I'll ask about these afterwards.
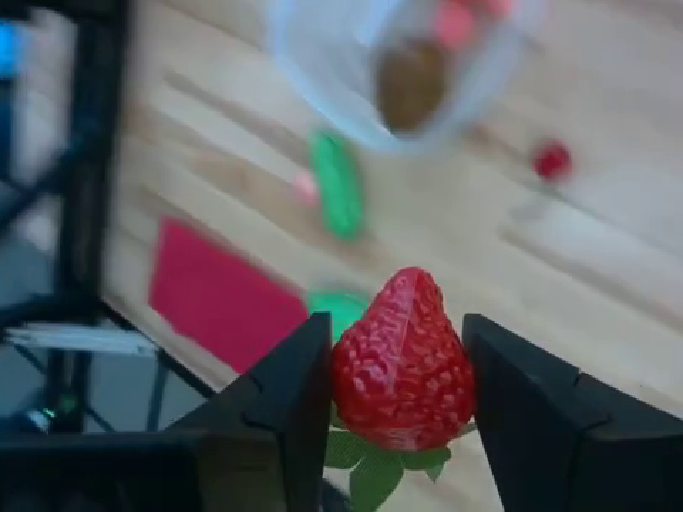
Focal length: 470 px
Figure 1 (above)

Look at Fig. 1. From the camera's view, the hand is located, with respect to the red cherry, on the left.
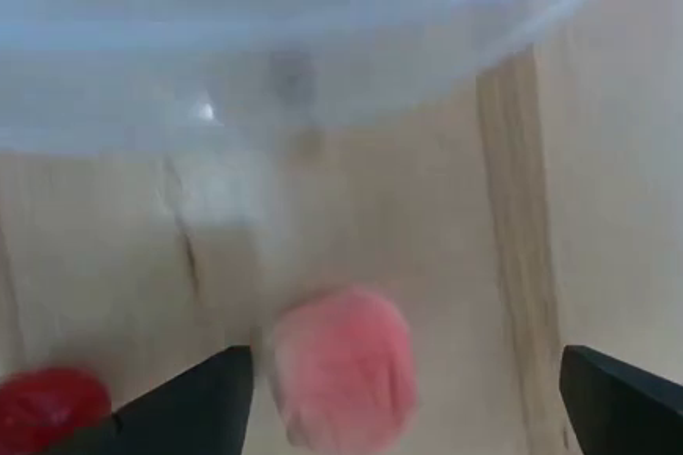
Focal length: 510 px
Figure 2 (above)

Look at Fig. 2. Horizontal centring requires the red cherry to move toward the right.
